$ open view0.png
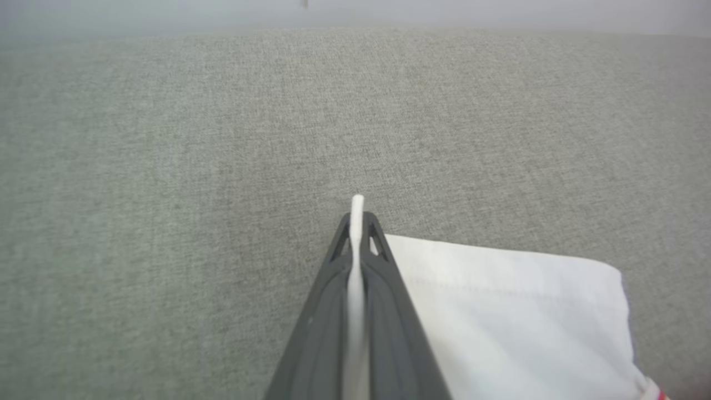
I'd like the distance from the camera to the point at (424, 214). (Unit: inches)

~4.2 inches

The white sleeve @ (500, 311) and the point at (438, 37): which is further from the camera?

The point at (438, 37)

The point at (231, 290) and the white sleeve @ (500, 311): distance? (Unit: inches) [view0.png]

~3.6 inches

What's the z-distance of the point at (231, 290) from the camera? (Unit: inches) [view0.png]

~3.5 inches

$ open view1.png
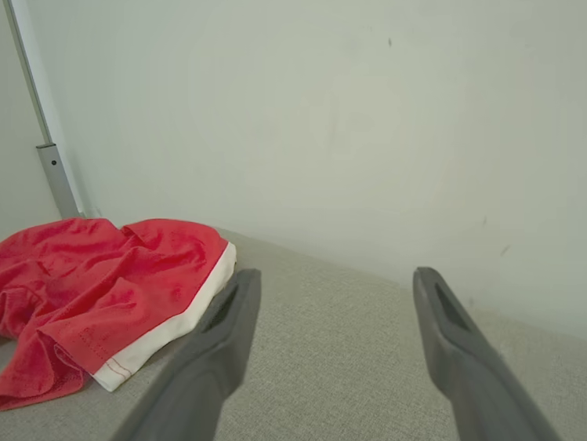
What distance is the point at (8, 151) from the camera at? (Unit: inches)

~39.5 inches

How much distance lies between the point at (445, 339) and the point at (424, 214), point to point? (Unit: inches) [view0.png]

~1.7 inches

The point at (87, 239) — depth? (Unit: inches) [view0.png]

~3.5 inches

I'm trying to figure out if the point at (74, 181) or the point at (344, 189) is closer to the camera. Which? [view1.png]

The point at (344, 189)

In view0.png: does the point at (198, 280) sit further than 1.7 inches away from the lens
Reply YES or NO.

YES

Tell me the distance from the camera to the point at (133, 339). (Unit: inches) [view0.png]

~3.2 inches

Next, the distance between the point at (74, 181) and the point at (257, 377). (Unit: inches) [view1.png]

~41.2 inches

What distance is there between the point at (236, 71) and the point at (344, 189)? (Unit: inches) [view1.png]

~10.2 inches

